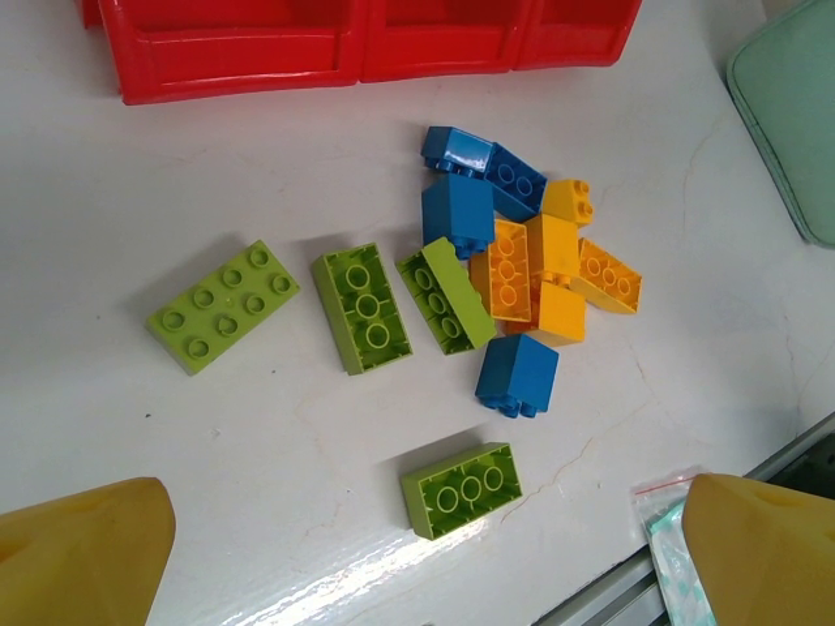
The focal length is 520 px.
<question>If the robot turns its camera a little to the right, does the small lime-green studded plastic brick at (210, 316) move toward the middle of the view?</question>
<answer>No.</answer>
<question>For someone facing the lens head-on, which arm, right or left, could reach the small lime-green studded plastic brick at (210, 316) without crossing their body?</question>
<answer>Right.</answer>
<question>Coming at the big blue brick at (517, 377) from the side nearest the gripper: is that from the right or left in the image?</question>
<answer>Left.</answer>
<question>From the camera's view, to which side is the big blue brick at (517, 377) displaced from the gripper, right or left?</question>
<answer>Right.</answer>
